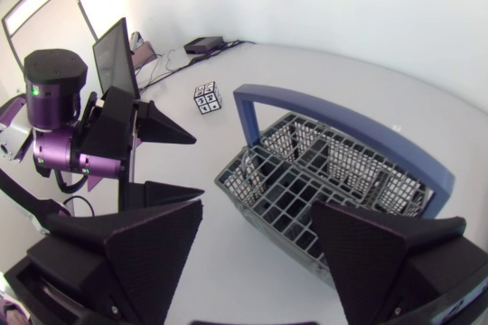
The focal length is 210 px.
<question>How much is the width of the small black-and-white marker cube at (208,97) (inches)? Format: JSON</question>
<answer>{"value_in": 2.6}</answer>
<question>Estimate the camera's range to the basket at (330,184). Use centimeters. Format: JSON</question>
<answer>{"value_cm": 20.2}</answer>
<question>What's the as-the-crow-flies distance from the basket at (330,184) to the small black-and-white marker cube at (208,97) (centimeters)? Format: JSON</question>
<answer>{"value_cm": 42.6}</answer>
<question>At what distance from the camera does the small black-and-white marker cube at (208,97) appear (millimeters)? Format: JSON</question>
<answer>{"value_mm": 527}</answer>
